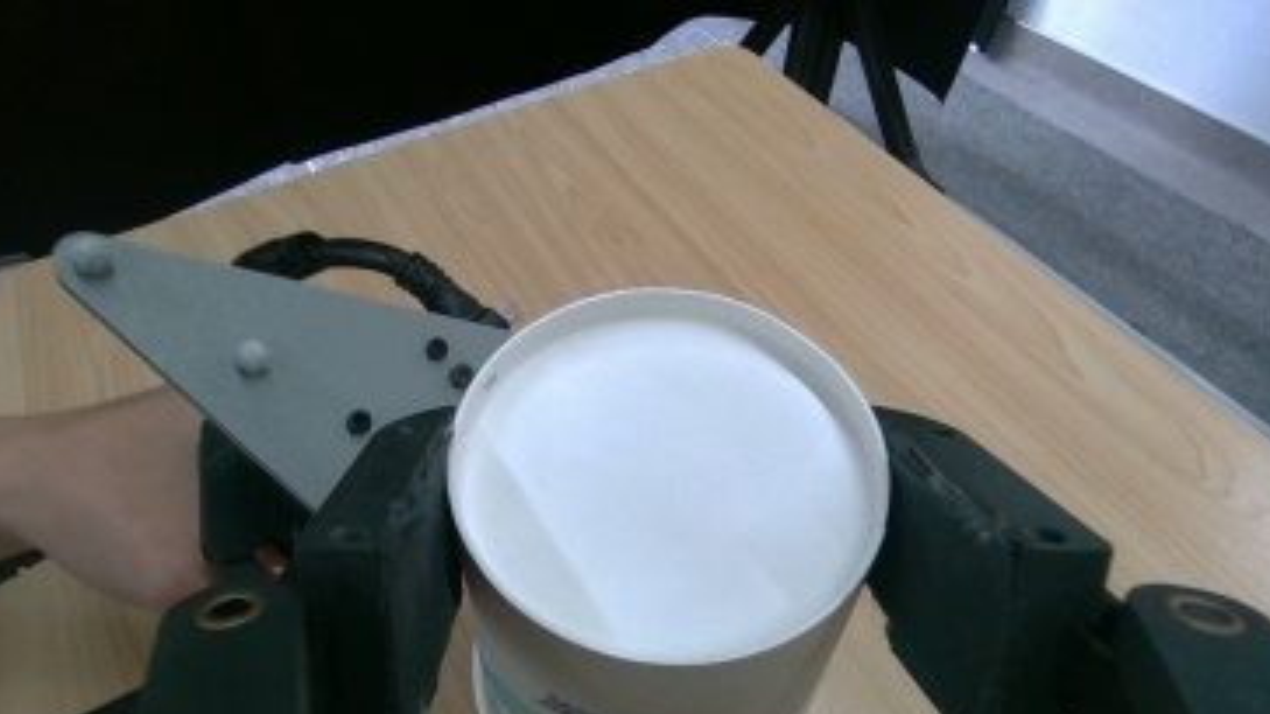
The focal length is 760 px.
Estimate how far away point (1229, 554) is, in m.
0.333
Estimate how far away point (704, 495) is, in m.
0.083
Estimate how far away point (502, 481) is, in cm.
8.4
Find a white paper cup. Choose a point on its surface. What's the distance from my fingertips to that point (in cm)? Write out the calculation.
Where the fingertips would meet: pixel (653, 463), depth: about 11.2 cm
White paper cup: pixel (669, 463), depth: about 8.6 cm
Forward = object depth - fingertip depth = 8.6 - 11.2 = -2.6 cm
Right of the fingertips: about 0.0 cm
Down from the fingertips: about -0.2 cm
Distance = sqrt(forward^2 + right^2 + down^2) = sqrt((-2.6)^2 + 0.0^2 + (-0.2)^2) = 2.6 cm
